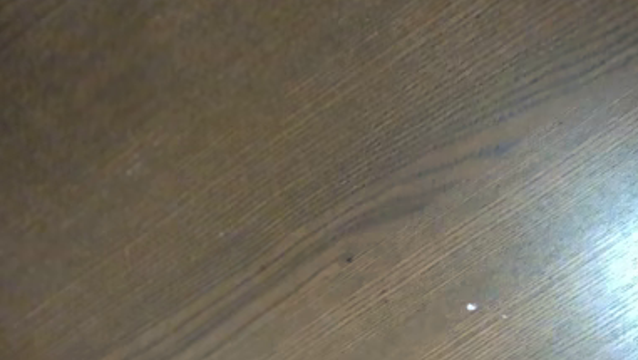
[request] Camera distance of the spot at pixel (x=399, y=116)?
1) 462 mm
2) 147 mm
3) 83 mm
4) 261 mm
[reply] 4
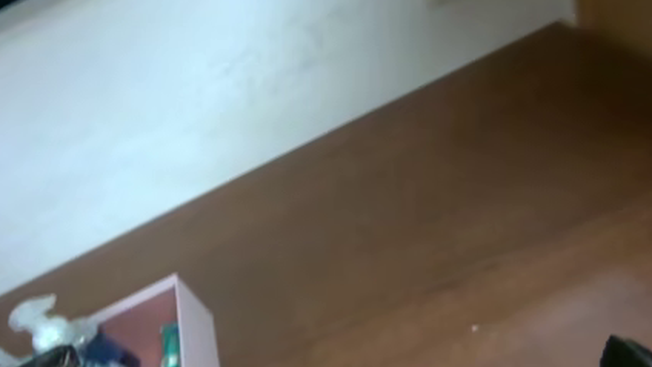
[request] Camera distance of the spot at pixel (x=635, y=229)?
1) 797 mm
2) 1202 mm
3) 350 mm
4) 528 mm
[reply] 4
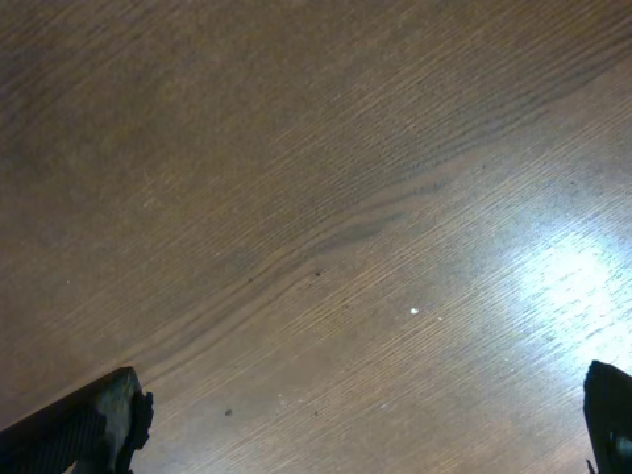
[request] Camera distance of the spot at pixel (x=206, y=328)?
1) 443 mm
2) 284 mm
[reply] 2
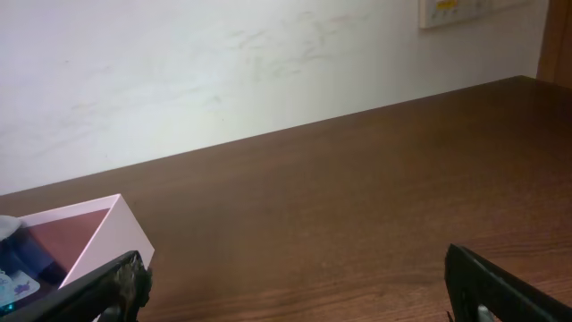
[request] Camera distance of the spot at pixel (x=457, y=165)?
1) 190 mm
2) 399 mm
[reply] 2
